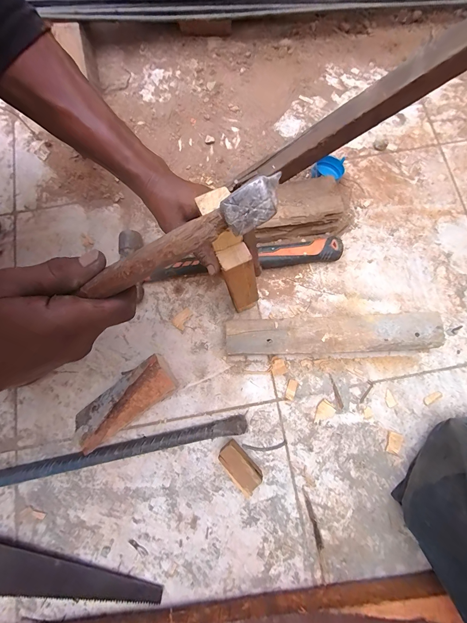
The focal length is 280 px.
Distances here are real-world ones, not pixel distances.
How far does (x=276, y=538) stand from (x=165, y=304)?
1.246 ft

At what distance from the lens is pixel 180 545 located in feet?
1.27

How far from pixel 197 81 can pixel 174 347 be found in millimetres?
533

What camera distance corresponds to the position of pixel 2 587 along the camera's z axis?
37.4 centimetres

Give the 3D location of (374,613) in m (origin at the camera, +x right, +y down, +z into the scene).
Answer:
(0.169, 0.363, 0.333)

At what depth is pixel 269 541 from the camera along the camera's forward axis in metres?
0.39

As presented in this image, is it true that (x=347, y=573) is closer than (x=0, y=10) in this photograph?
No

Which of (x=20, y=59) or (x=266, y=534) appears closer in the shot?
(x=20, y=59)

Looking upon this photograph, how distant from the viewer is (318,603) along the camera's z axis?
34.7 centimetres

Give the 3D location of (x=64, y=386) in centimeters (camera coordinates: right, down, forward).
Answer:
(-26.4, 11.7, 43.3)

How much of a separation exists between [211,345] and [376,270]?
307 mm

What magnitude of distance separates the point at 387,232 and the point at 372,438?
34.2 cm

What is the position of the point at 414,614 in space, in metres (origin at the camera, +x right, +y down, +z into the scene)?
(0.216, 0.362, 0.332)

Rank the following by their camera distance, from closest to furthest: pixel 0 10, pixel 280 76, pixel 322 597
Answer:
pixel 0 10
pixel 322 597
pixel 280 76

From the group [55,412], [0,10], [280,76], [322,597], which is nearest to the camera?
[0,10]

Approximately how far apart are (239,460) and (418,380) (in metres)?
0.30

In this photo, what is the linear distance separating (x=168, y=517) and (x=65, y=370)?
0.881 feet

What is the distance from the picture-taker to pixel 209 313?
1.510 ft

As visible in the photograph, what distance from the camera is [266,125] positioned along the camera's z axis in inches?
20.99

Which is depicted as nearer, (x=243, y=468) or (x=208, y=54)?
(x=243, y=468)

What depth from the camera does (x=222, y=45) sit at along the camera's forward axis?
1.892ft

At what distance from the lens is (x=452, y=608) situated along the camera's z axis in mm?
333

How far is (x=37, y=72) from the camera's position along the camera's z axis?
264 mm
